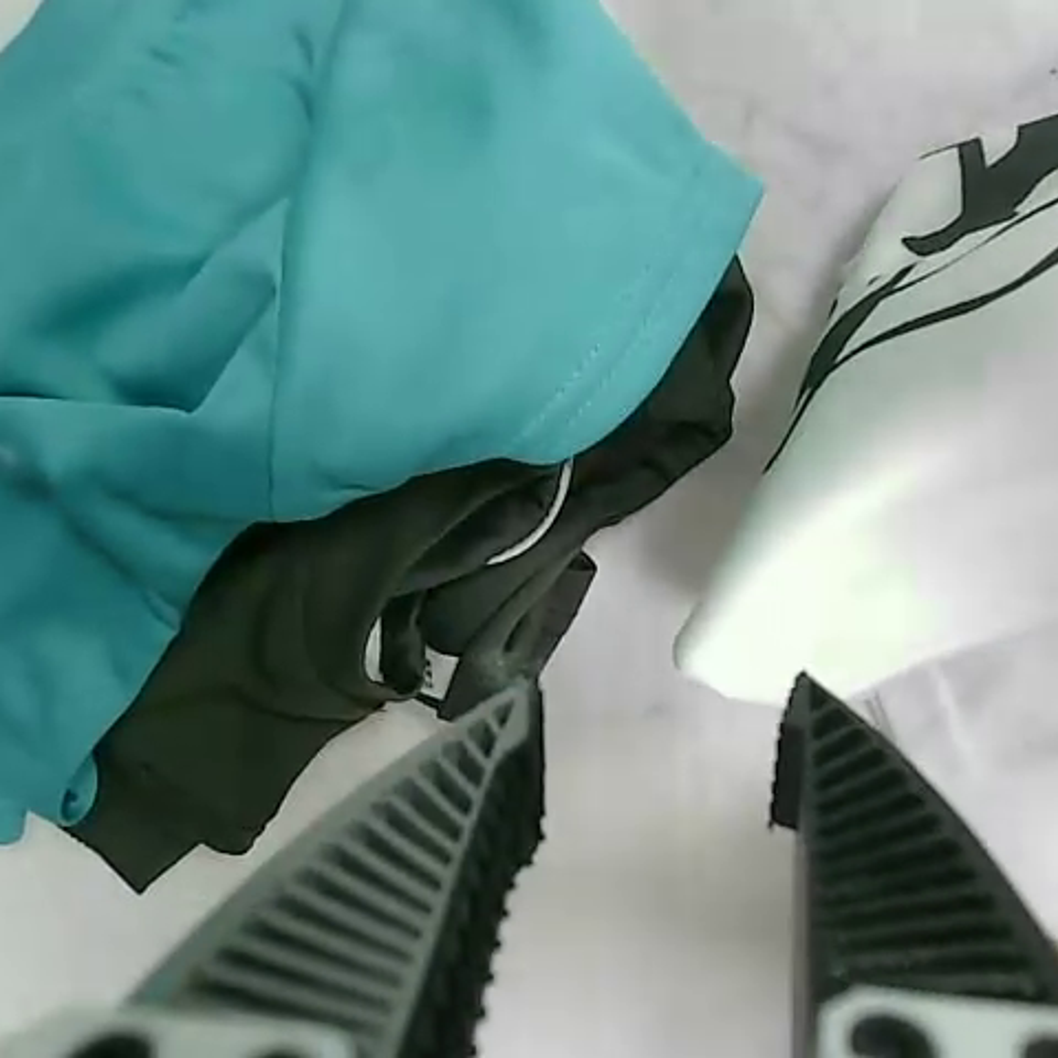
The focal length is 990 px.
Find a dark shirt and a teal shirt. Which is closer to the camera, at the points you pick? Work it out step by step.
Dark shirt: pixel (400, 574), depth ≈ 22.2 cm
Teal shirt: pixel (272, 287), depth ≈ 18.6 cm
Depths: 18.6 < 22.2
Answer: teal shirt
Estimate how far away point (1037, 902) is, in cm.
25.2
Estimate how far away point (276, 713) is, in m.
0.25
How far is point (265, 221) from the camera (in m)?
0.19
